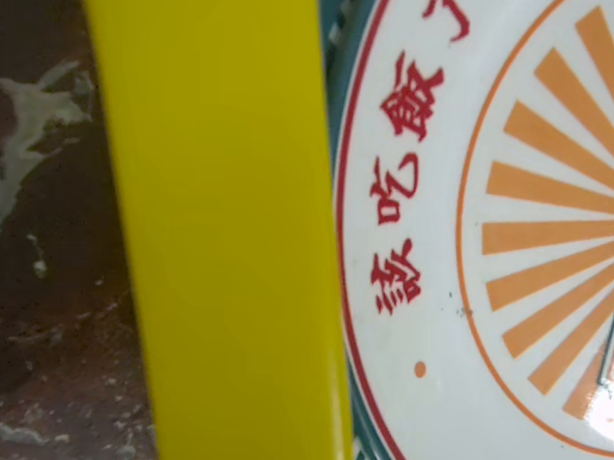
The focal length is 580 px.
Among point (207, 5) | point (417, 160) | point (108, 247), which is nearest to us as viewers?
point (207, 5)

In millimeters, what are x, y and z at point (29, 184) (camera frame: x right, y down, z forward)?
(-62, -8, 140)

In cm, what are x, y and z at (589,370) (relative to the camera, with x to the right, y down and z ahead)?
(7.5, 3.5, 14.4)

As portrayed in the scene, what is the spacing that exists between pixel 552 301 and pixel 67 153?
0.12m

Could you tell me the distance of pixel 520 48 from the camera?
0.422ft

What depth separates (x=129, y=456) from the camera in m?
0.15

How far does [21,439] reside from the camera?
0.14 metres

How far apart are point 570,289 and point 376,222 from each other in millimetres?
57

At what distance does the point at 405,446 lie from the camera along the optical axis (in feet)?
0.42

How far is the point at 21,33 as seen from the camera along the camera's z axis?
0.14 meters

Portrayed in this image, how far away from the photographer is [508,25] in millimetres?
127

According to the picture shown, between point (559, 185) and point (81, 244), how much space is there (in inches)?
4.51

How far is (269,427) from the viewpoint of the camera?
0.195 ft

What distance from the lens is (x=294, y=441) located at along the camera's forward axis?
0.06 m

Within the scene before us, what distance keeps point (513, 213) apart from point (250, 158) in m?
0.09

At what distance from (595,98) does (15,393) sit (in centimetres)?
15.1

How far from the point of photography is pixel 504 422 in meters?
0.14

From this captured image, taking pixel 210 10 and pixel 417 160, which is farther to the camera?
pixel 417 160

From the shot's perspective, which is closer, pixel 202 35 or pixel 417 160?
pixel 202 35

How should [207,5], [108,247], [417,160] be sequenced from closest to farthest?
[207,5], [417,160], [108,247]

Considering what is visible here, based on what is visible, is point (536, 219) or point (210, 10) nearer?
point (210, 10)

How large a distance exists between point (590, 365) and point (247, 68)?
12.7 centimetres

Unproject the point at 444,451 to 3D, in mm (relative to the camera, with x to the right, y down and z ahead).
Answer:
(33, 50, 131)
